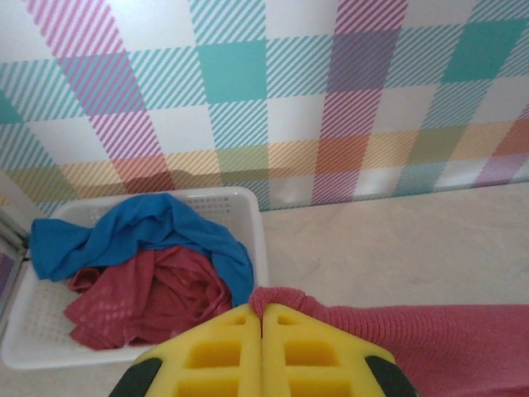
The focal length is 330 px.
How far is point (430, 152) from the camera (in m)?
0.600
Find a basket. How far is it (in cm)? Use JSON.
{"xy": [37, 341], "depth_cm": 44.0}
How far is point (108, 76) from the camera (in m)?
0.421
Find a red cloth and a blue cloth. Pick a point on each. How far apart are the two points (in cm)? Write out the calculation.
Red cloth: pixel (147, 299), depth: about 52.4 cm
Blue cloth: pixel (147, 221), depth: about 53.8 cm
Offset in the image plane: about 12.7 cm
Depth offset = 53.8 - 52.4 = 1.4 cm
Straight-line distance = sqrt(offset in the image plane^2 + depth offset^2) = sqrt(12.7^2 + 1.4^2) = 12.8 cm
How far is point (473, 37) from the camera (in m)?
0.434
